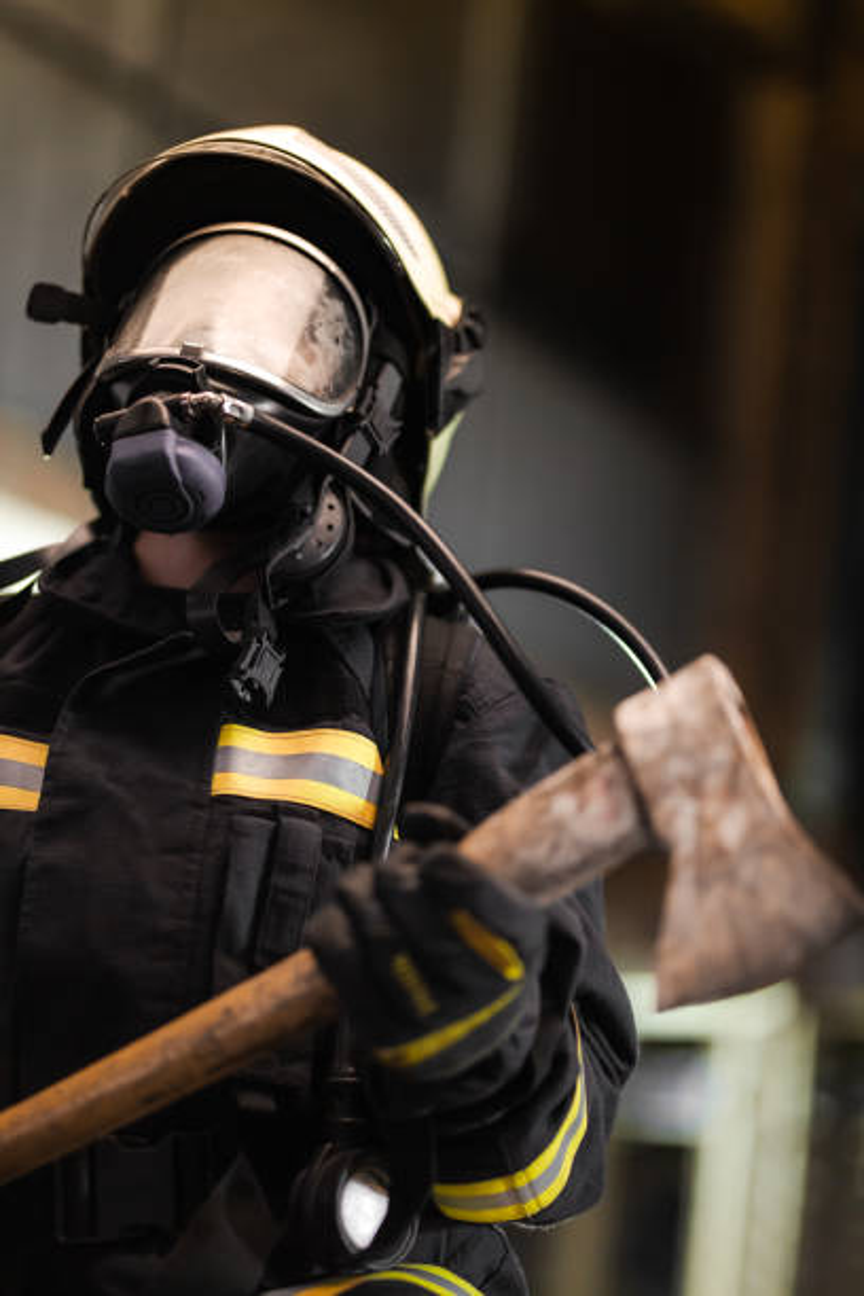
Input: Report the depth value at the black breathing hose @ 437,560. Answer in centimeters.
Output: 185.7 centimeters
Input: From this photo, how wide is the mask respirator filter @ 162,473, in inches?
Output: 3.1 inches
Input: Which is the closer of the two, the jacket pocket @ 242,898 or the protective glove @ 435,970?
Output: The protective glove
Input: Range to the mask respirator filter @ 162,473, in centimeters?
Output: 182.9 centimeters
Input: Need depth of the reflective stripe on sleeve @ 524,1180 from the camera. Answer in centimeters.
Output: 171.5 centimeters
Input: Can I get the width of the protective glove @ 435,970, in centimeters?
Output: 13.2 centimeters
